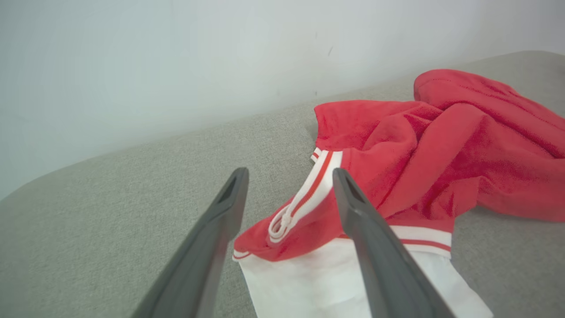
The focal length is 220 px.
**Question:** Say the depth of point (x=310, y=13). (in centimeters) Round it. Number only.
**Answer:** 38

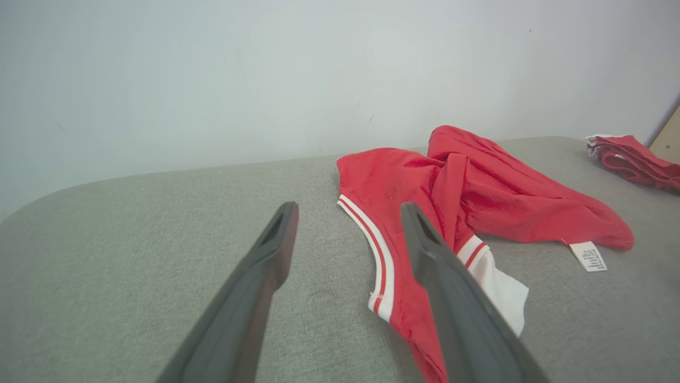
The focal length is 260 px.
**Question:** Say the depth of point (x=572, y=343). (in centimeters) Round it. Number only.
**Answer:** 19

